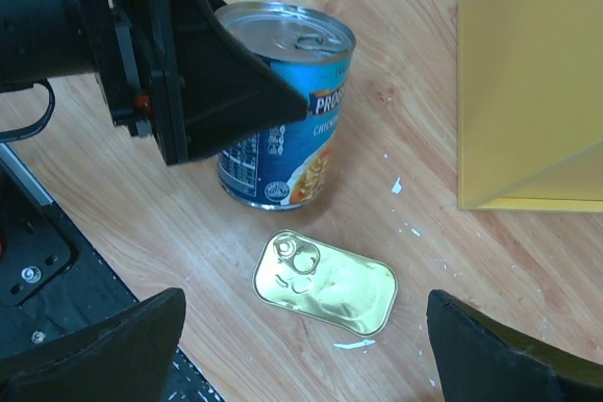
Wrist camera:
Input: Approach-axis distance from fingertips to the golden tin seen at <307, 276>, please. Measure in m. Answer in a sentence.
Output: Along where the gripper points, the separation between its tips and the golden tin seen at <307, 276> is 0.091 m.
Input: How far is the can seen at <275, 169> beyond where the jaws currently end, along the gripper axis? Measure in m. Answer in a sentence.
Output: The approach depth from the fingertips to the can seen at <275, 169> is about 0.122 m.
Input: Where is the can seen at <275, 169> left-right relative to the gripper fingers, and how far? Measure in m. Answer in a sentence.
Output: Measured sideways from the fingers, the position of the can seen at <275, 169> is 0.023 m left.
